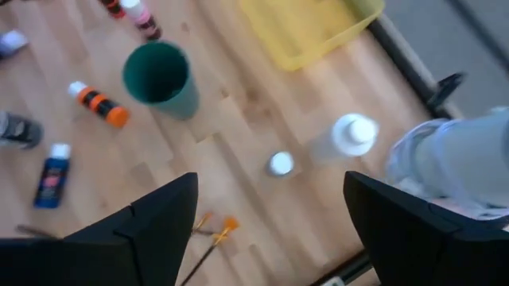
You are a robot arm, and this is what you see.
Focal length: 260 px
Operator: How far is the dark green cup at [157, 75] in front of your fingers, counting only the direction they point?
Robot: About 302 millimetres, forward only.
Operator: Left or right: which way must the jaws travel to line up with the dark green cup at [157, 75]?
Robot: Going by the photo, left.
